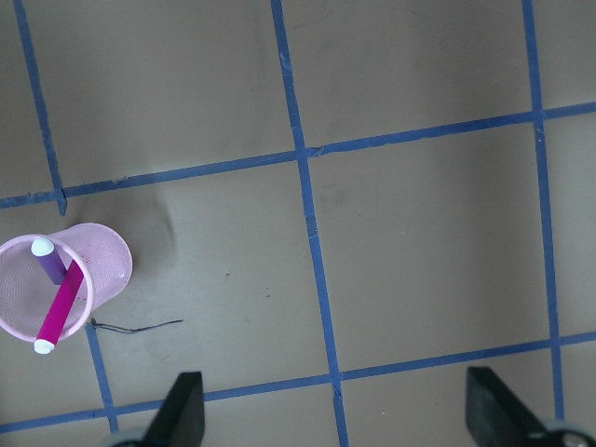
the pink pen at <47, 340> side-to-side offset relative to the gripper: 20.4 cm left.
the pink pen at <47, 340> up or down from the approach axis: Down.
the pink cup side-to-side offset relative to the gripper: 19.5 cm left.
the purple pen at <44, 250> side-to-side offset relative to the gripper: 21.3 cm left.
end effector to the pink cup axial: 23.0 cm.
